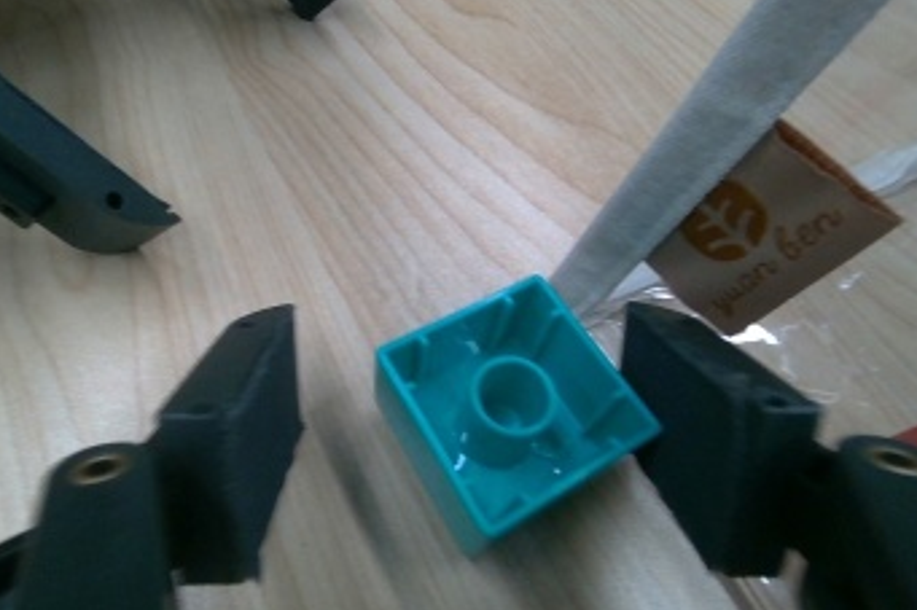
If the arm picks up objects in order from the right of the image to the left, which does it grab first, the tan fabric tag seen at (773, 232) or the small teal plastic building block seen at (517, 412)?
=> the tan fabric tag
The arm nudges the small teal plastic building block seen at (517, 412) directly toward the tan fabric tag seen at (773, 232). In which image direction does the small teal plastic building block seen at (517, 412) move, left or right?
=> right
